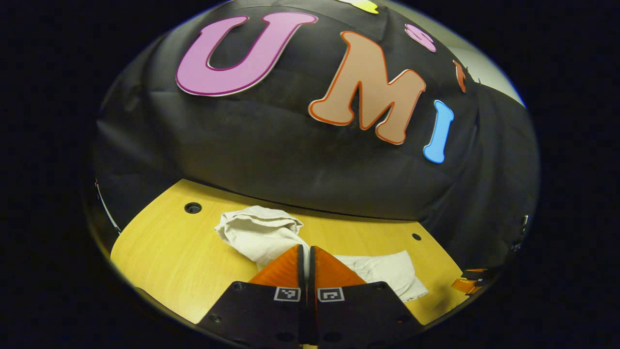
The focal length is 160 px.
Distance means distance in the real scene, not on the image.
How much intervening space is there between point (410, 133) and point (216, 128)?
56.4 cm

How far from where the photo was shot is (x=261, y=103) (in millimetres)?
292

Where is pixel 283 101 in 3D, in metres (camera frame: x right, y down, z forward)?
(-0.058, -0.187, 0.299)

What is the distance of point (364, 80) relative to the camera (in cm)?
29.5

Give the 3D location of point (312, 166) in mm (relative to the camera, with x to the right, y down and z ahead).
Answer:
(8, -31, 417)

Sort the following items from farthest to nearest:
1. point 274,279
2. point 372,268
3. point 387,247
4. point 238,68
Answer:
1. point 387,247
2. point 372,268
3. point 238,68
4. point 274,279

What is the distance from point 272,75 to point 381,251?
619mm

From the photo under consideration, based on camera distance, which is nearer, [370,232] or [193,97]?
[193,97]

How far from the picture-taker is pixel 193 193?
40.2cm

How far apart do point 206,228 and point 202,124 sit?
289 millimetres

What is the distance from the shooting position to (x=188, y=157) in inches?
13.09

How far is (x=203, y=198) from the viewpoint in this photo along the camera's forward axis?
15.73 inches

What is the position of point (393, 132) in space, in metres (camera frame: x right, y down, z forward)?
(0.254, -0.153, 0.403)

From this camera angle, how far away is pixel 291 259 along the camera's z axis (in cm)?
11.0

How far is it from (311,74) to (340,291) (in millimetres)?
387

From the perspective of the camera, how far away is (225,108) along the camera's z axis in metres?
0.28

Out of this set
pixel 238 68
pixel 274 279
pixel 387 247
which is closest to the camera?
pixel 274 279

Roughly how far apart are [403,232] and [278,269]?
65.2 centimetres

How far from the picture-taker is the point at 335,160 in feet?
1.38

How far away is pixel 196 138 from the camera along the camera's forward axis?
0.30 meters

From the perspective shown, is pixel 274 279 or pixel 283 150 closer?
pixel 274 279

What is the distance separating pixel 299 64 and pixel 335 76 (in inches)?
3.45
